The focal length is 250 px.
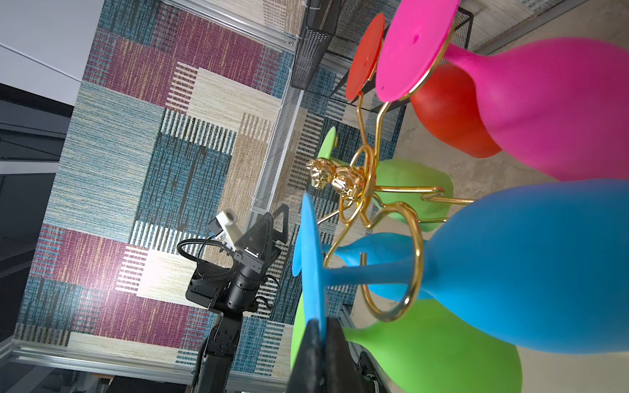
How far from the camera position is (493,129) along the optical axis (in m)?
0.194

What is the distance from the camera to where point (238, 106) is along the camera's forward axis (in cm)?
79.7

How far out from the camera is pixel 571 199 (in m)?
0.110

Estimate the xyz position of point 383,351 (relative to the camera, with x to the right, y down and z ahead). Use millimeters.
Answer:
(54, 113, 199)

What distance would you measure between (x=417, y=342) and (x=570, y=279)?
11.8 cm

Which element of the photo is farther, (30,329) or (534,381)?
(30,329)

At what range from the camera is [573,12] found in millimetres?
360

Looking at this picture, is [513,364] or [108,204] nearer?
[513,364]

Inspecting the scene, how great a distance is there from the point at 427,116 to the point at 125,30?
878mm

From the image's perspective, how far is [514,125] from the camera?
0.181 m

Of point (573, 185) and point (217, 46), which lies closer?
point (573, 185)

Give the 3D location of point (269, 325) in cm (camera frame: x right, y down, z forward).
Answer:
(-15.1, 41.1, 87.6)

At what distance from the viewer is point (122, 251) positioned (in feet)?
2.544

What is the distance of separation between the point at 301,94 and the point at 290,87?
64 millimetres

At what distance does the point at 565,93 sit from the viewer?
160 mm

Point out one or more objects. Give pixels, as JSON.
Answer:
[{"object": "gold ring", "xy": [419, 258]}]

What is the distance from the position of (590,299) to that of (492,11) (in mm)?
567

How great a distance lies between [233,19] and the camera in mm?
752
